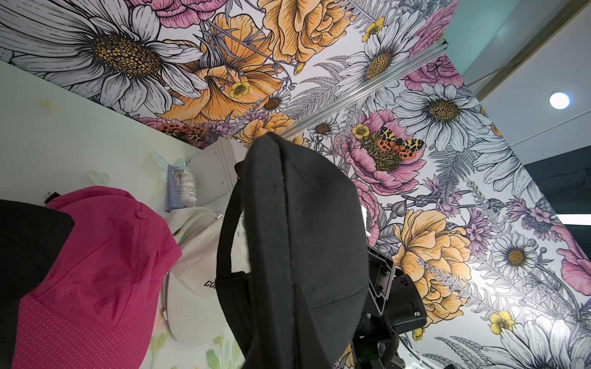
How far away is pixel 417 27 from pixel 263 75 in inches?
20.73

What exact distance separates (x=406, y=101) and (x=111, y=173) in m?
0.94

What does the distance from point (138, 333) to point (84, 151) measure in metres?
0.31

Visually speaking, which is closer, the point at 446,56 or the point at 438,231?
the point at 438,231

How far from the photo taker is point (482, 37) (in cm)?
116.1

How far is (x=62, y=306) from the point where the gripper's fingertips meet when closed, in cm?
31.1

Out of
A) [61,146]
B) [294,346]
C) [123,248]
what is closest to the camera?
[294,346]

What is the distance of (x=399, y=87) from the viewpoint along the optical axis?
0.82 metres

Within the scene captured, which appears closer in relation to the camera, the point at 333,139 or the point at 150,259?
the point at 150,259

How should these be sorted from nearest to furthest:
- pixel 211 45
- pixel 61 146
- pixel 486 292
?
pixel 61 146, pixel 211 45, pixel 486 292

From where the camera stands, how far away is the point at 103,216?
0.29 meters

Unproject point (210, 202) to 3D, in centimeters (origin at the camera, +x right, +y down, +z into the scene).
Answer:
(-21.6, 6.2, 57.2)

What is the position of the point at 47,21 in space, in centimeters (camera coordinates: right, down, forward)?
(-36.3, -22.1, 31.0)

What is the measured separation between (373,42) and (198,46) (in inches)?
20.31

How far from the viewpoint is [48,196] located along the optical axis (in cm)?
30.6

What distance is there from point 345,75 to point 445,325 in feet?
2.77

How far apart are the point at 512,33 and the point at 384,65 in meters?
1.23

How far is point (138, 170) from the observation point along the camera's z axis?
18.48 inches

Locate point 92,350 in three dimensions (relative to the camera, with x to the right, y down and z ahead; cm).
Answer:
(-23.8, 19.5, 25.1)

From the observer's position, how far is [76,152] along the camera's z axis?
0.36 meters

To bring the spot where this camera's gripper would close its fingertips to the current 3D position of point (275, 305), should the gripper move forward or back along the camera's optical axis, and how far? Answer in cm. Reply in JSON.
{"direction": "back", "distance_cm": 2.4}

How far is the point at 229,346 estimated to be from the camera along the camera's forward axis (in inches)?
19.35

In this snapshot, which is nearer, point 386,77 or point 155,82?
point 155,82

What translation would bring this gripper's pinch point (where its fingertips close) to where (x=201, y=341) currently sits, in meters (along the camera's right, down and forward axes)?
(-0.177, 0.258, 0.323)

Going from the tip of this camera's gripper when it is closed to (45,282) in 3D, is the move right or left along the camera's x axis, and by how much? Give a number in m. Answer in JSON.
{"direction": "left", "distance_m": 0.272}

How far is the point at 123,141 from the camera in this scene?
464 mm

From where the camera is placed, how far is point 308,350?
6.3cm
